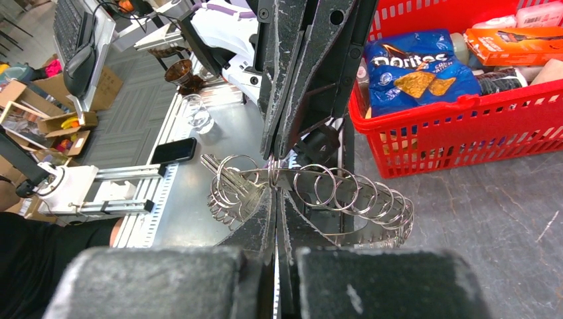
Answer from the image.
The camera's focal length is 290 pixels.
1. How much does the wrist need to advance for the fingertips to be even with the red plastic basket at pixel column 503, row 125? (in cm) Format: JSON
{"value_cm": 22.7}
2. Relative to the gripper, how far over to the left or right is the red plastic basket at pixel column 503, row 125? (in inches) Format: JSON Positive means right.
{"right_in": 13.4}
